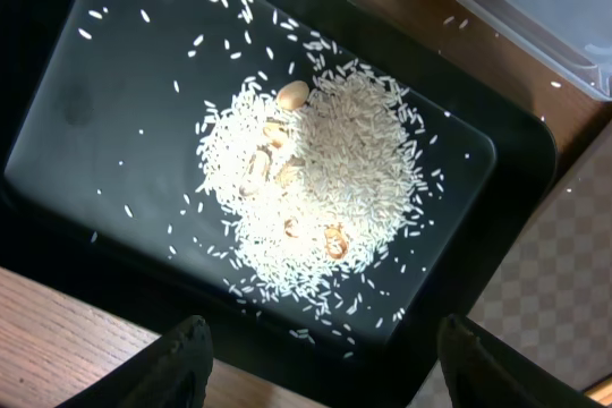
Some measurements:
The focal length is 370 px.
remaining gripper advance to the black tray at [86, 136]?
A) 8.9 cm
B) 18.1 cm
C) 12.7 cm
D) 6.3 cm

C

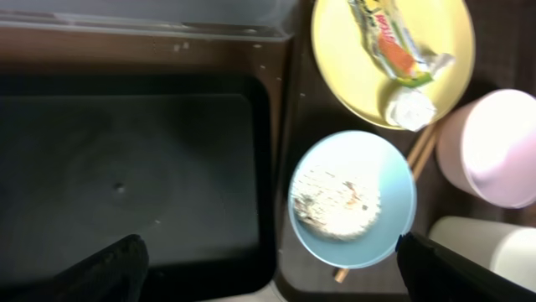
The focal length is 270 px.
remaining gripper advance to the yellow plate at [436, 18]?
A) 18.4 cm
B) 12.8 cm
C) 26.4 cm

C

